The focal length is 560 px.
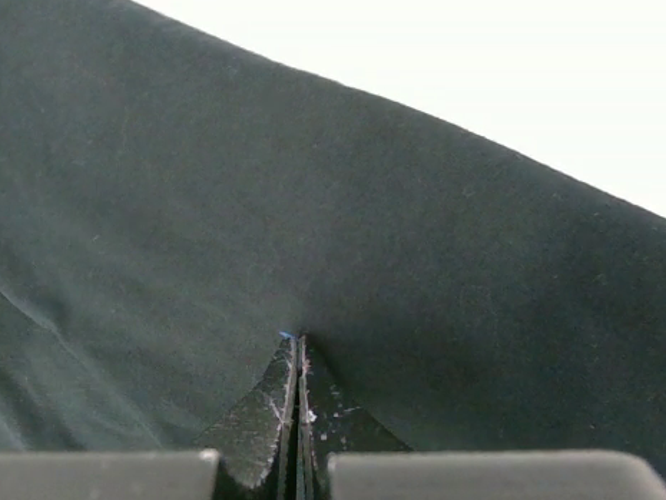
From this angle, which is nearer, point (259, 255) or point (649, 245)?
point (649, 245)

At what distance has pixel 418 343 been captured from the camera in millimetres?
134

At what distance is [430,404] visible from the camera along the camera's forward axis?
0.136 meters

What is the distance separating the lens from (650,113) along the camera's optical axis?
113 millimetres

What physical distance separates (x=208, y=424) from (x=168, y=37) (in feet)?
0.362

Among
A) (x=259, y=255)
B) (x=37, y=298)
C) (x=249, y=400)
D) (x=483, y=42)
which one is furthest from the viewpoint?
(x=37, y=298)

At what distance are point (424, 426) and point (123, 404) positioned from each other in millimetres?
99

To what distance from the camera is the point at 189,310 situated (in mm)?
158

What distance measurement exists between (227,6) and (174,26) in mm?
16

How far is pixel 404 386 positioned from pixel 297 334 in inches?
1.20

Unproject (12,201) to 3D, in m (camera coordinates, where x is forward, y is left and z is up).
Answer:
(0.177, 0.105, 0.016)

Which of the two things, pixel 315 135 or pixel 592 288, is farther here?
pixel 315 135

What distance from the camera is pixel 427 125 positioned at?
5.15 inches

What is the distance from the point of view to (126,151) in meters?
0.158

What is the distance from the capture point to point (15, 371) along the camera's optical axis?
20.0 cm

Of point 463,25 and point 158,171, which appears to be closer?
point 463,25

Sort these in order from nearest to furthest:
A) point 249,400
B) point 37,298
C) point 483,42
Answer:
1. point 249,400
2. point 483,42
3. point 37,298

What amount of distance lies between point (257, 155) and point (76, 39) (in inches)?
2.71

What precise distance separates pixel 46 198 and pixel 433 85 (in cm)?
12.1

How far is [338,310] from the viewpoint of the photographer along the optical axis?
14.0cm

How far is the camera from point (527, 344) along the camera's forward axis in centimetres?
12.6

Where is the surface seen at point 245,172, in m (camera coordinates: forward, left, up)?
(0.147, 0.023, 0.020)

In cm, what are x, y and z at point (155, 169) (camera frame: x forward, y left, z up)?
(15.6, 5.0, 2.2)
